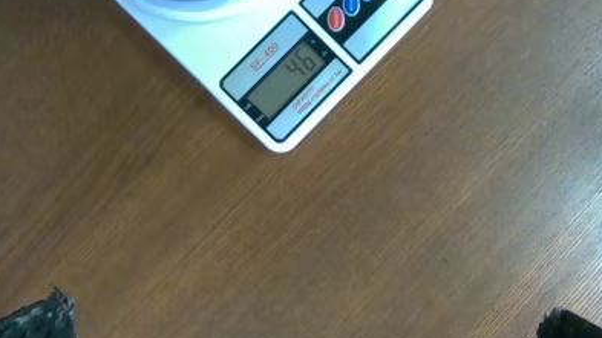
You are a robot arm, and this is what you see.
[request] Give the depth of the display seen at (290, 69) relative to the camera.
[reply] 317 mm.
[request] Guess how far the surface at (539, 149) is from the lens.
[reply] 330 mm.
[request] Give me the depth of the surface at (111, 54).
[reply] 338 mm.
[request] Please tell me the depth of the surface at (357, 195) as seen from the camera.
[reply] 329 mm.
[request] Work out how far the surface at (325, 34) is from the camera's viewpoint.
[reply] 319 mm.
